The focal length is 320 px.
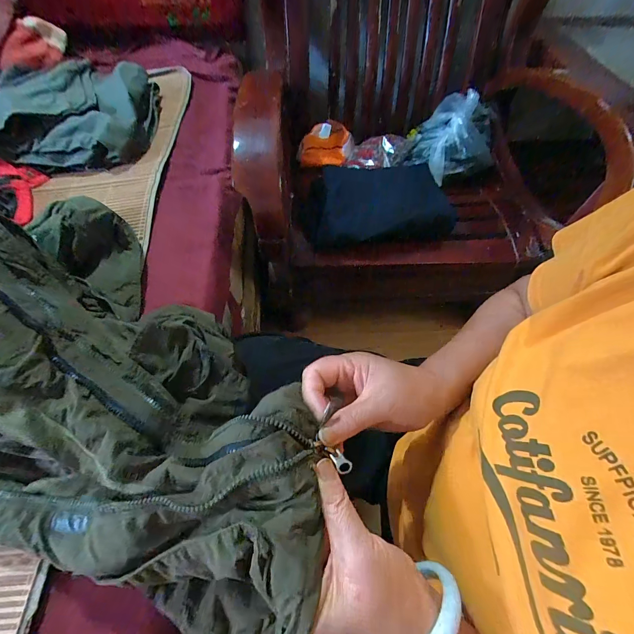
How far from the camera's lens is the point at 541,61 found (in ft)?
2.353

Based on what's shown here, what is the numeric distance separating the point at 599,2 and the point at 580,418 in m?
1.018

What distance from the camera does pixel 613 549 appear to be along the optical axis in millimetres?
167

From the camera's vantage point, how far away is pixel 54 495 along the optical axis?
0.270 meters

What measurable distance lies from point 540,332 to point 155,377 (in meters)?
0.344

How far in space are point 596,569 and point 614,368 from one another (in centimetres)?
10.7

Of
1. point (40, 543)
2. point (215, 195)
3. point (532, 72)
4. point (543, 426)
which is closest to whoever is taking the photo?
point (543, 426)

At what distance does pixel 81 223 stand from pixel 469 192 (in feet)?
2.536

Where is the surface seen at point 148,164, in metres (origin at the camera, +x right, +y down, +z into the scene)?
(-0.291, -0.265, 0.552)

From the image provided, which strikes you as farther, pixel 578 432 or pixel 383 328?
pixel 383 328

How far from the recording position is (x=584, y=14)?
697 mm

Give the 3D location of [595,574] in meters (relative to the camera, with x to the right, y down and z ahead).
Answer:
(0.146, 0.135, 0.166)

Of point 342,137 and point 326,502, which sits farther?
point 342,137

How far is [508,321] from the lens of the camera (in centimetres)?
34.9

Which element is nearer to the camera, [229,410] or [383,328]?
[229,410]

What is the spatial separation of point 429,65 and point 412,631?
37.27 inches

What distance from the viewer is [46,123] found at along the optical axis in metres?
0.547

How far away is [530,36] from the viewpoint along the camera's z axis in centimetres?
65.5

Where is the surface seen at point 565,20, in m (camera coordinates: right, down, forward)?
(0.529, -0.630, 0.678)

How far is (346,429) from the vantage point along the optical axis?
0.821ft

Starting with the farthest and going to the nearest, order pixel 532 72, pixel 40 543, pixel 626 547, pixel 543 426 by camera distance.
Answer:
pixel 532 72 → pixel 40 543 → pixel 543 426 → pixel 626 547

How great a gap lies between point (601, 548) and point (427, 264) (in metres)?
0.526

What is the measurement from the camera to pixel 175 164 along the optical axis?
1.852ft
